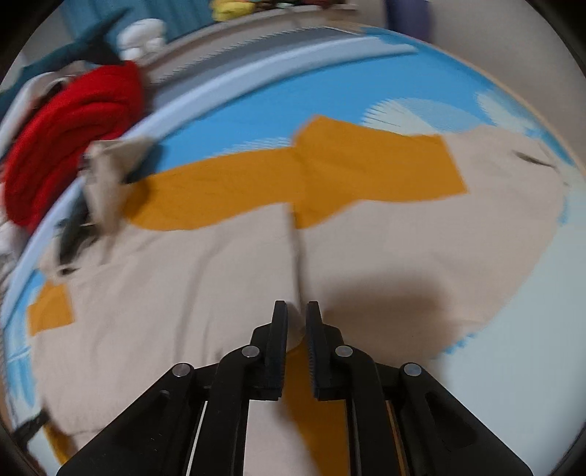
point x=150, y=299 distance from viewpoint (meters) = 0.177
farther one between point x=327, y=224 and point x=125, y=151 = point x=125, y=151
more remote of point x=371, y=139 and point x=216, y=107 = point x=216, y=107
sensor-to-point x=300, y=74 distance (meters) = 0.352
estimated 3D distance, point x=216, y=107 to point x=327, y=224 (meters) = 0.333
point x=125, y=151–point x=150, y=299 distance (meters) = 0.211
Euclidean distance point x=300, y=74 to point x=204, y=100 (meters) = 0.194
